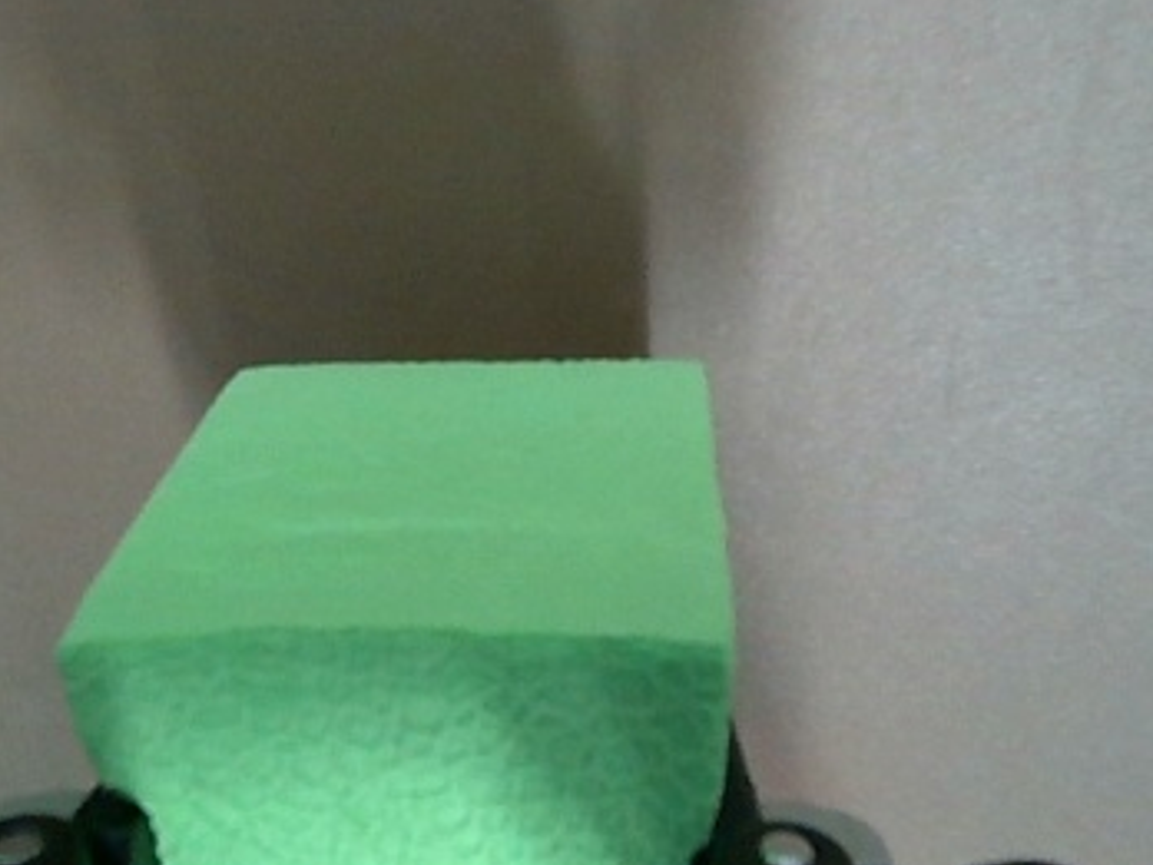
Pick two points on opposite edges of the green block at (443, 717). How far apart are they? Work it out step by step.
Real span ≈ 5.7 cm
Edges: (77, 717), (727, 717)
Span in the image = 727 − 77 = 650 px
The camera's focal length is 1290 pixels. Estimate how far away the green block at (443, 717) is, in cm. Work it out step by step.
Distance = focal length × real span ÷ span in the image = 1290 × 5.7 ÷ 650 = 11.3 cm
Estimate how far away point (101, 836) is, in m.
0.120
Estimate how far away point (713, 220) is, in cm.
18.2
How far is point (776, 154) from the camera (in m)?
0.178
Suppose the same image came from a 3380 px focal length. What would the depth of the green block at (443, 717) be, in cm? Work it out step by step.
Distance = focal length × real span ÷ span in the image = 3380 × 5.7 ÷ 650 = 29.6 cm
